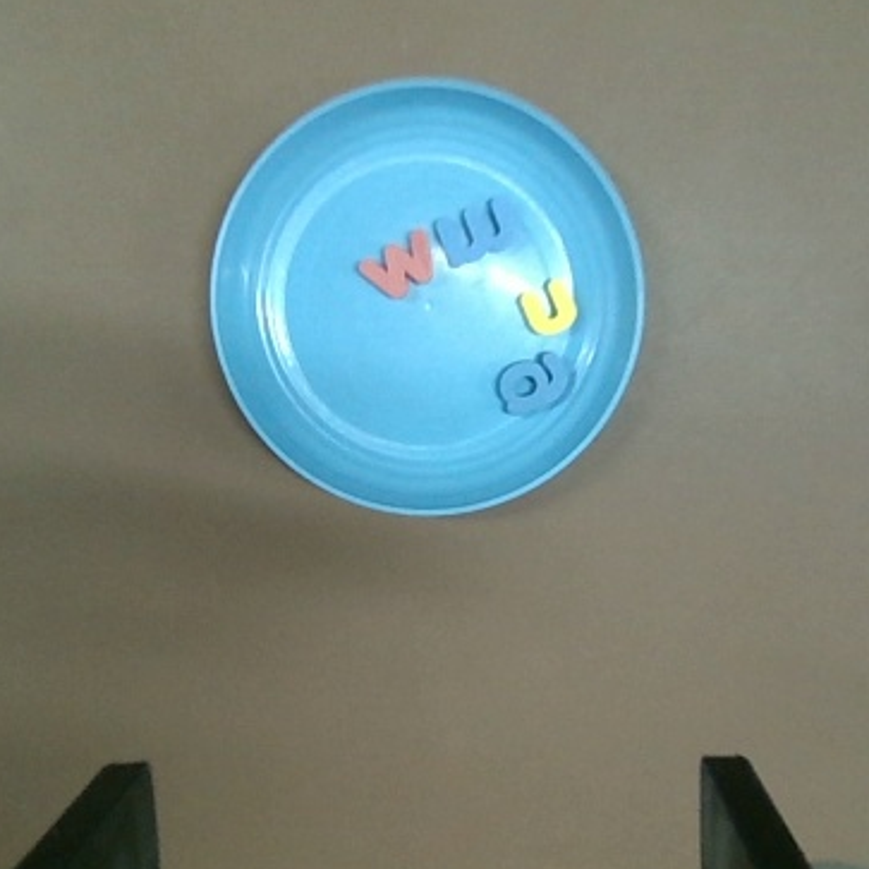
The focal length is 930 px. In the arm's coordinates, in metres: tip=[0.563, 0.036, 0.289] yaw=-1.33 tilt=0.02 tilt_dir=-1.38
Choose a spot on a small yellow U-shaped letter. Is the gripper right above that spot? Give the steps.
Small yellow U-shaped letter: at (551, 317)
Spot straight below the gripper: (449, 492)
Offset right in the picture ≈ 0.049 m
Offset up in the picture ≈ 0.082 m
Picture right, in the arm's axes = (cos(yaw), sin(yaw)) = (cos(-1.33), sin(-1.33)) = (0.238, -0.971)
Picture up, in the arm's axes = (-sin(yaw), cos(yaw)) = (0.971, 0.238)
Move = offset right × picture right + offset up × picture up = 0.049 × (0.238, -0.971) + 0.082 × (0.971, 0.238) = (0.091, -0.028) m
Goal = tip + move = (0.563, 0.036) + (0.091, -0.028) = (0.654, 0.008) m
Length of the move = √(0.091² + (-0.028)²) = 0.095 m
Lined up (within 0.02 m)? 0.095 ≥ 0.02, so no
